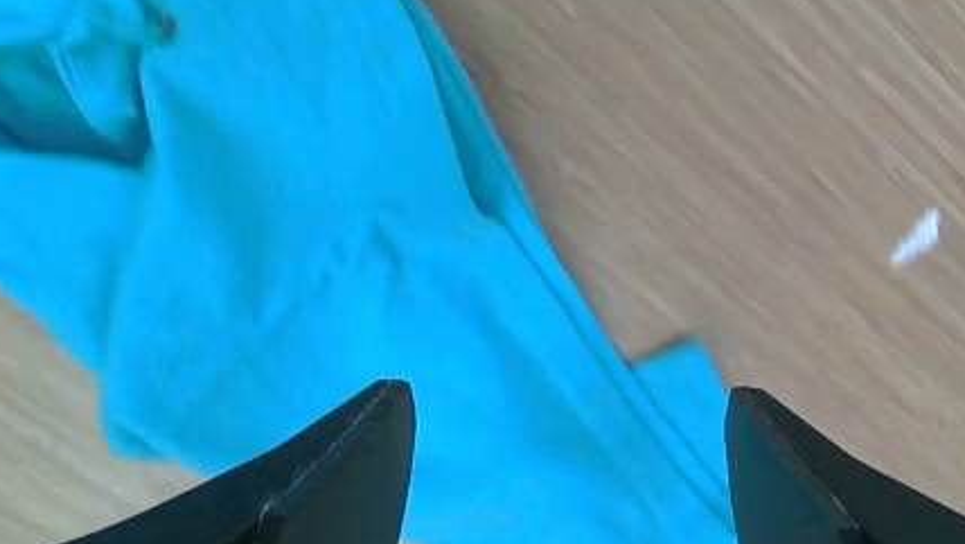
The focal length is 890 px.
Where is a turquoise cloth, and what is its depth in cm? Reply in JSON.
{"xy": [158, 93], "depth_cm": 26.1}
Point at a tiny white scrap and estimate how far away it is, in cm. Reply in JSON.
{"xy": [921, 240], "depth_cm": 37.0}
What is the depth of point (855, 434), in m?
0.378
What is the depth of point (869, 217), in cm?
36.5
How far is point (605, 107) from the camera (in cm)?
33.8
